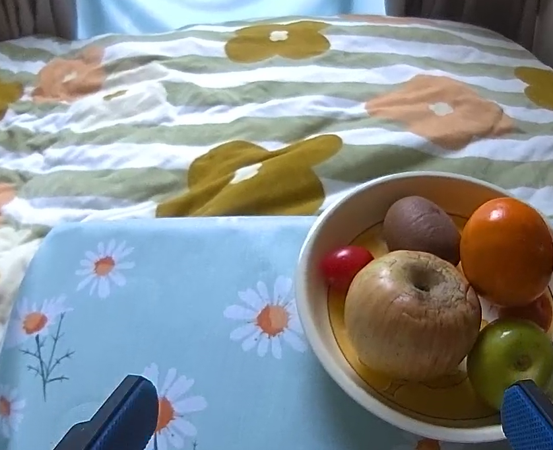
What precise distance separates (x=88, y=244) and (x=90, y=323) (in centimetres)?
7.9

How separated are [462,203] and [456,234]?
5.7cm

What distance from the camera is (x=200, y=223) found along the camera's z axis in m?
0.32

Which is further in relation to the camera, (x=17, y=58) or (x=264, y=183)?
(x=17, y=58)

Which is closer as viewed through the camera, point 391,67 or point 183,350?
point 183,350

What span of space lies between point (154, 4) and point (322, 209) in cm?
118.6

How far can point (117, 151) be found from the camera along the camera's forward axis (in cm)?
72.8

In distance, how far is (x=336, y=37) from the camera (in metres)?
0.94

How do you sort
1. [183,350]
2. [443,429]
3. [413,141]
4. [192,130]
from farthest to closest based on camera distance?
[192,130] > [413,141] > [183,350] > [443,429]

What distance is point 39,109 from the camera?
890 millimetres

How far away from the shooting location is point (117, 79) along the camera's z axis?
2.996ft

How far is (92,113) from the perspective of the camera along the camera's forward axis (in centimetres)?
83.0

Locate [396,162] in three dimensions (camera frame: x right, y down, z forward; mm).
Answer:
(186, -100, 614)

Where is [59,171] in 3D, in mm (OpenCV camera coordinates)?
(-432, -113, 722)

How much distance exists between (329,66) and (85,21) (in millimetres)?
1046

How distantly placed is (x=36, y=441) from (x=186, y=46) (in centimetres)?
96.2

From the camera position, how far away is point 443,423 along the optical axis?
18.1 centimetres

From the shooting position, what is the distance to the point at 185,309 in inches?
10.59

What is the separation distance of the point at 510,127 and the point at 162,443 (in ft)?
2.54

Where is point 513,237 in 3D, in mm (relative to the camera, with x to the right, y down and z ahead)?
(118, 4, 180)

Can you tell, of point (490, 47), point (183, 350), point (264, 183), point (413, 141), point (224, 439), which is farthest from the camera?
point (490, 47)

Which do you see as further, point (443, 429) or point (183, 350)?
point (183, 350)

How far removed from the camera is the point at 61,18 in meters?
1.20
